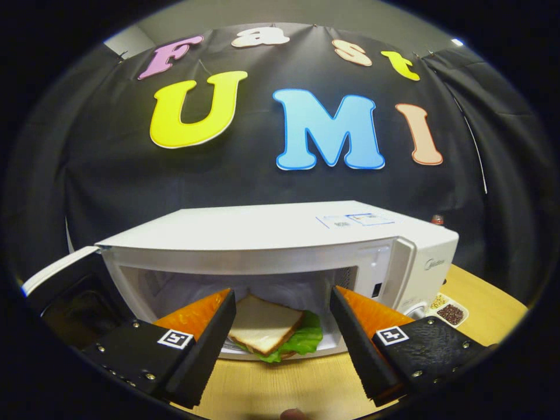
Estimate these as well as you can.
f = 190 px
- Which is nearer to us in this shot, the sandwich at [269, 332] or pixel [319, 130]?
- The sandwich at [269, 332]
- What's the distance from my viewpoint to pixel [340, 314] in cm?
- Approximately 11.1 centimeters
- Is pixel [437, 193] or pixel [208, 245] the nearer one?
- Pixel [208, 245]
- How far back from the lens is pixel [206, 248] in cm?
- Approximately 14.5 centimeters
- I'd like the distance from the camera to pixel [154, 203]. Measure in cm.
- Approximately 47.5 centimeters
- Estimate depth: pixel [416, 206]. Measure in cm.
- Approximately 52.2 centimeters
